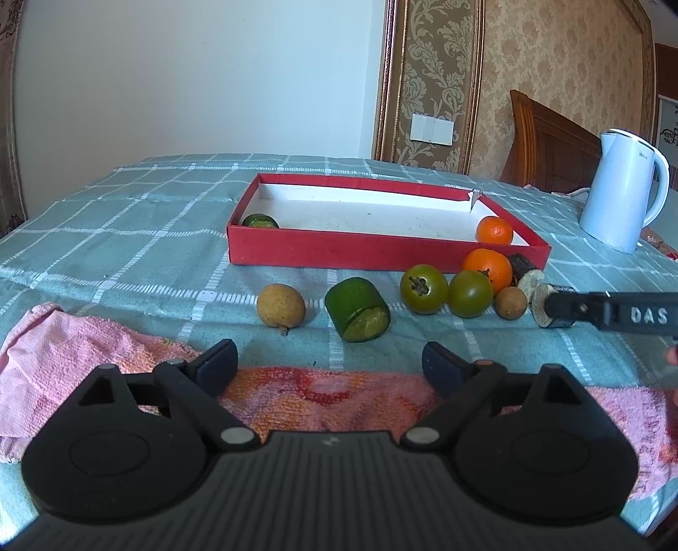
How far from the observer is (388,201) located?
0.414m

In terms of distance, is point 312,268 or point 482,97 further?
point 482,97

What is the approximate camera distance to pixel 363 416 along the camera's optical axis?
12.0 cm

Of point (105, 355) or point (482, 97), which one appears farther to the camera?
point (482, 97)

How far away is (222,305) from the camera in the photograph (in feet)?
0.662

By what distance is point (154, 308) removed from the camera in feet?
0.619

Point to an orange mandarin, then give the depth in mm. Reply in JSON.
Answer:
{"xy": [493, 230], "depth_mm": 310}

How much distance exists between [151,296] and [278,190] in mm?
240

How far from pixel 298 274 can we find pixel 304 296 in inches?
1.18

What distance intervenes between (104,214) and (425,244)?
38.4 centimetres

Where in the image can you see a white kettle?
(623, 190)

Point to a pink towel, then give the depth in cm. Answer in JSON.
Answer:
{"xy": [321, 394], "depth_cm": 13.1}

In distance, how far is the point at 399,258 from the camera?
0.834ft

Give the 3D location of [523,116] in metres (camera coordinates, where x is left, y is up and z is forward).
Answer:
(-0.767, 0.604, 0.975)

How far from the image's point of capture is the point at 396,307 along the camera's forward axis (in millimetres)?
218

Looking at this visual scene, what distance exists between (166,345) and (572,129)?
1.782 m

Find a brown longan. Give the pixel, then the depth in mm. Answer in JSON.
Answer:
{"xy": [281, 305], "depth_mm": 178}

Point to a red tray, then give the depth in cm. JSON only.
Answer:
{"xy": [381, 250], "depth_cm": 24.9}

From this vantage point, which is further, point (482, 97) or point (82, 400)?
point (482, 97)

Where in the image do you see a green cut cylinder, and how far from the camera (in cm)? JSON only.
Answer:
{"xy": [358, 309], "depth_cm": 17.0}

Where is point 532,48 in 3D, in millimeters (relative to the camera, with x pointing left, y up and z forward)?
(-893, 969, 913)

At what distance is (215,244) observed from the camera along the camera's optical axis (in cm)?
28.0

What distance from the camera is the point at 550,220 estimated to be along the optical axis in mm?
502
